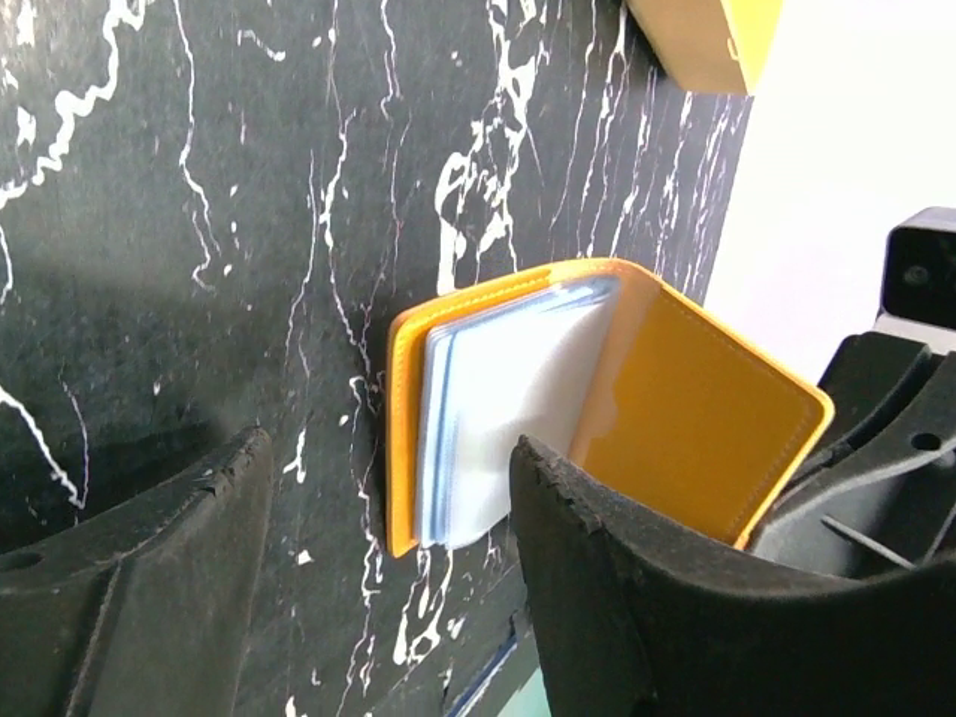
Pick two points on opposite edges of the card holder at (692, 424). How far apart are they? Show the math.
Actual size ≈ 11.3 cm
Edges: (388, 410), (825, 396)
Apparent size = √((825 - 388)² + (410 - 396)²) = 437 px
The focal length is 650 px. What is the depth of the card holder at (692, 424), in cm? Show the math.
Depth = focal length × actual size / apparent size = 650 × 11.3 / 437 = 16.8 cm
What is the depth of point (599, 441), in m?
0.213
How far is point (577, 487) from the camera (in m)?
0.105
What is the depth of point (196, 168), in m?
0.127
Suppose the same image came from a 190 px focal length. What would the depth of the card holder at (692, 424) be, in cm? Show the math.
Depth = focal length × actual size / apparent size = 190 × 11.3 / 437 = 4.9 cm
